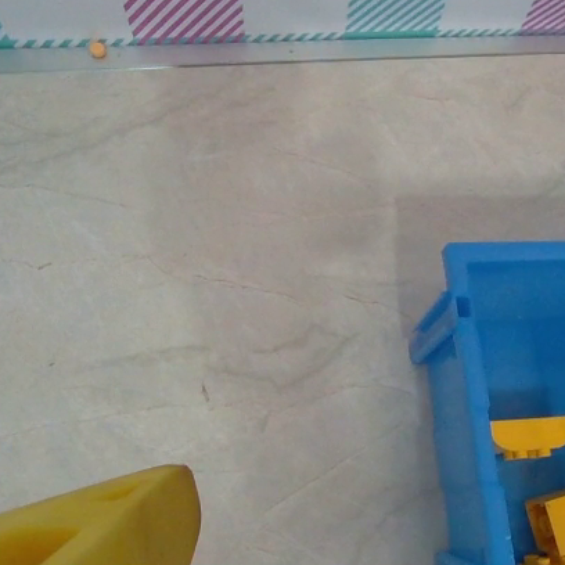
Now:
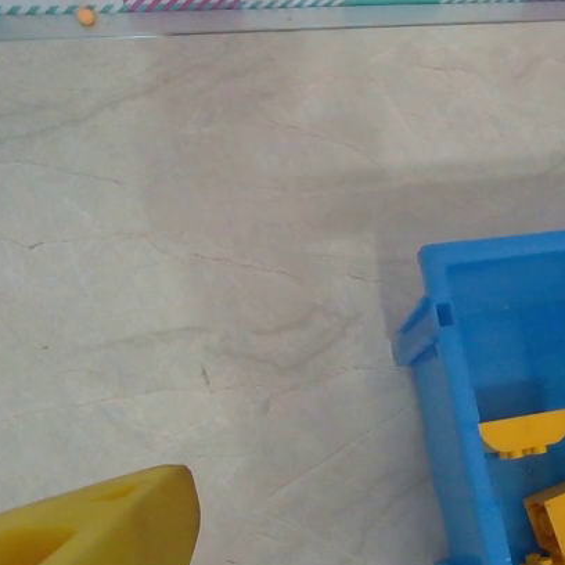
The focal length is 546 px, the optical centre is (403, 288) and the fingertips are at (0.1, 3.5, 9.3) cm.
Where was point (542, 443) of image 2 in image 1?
[546, 446]
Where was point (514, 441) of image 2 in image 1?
[520, 441]
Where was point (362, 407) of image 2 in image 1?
[357, 425]
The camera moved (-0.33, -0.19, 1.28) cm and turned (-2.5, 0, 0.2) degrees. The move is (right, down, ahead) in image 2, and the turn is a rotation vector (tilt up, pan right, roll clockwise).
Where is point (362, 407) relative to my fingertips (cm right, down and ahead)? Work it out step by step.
In image 1: (357, 425)
Lens distortion: small
Without the rotation = (357, 425) rotated by (2.5, 0, -0.2) degrees = (358, 400)
Shift in y = 400 - 407 = -7 px, too small to triangulate
Estimated depth ≈ 35.1 cm
Right of the camera = (x - centre x) * depth / focal length = (362 - 403) * 35.1 / 546 = -2.6 cm
Down from the camera = (y - centre y) * depth / focal length = (407 - 288) * 35.1 / 546 = 7.7 cm
From the fingertips = (right, down, depth) - fingertips = (-2.6, 7.7, 35.1) - (0.1, 3.5, 9.3) = (-2.7, 4.2, 25.8) cm
Between the fingers? no
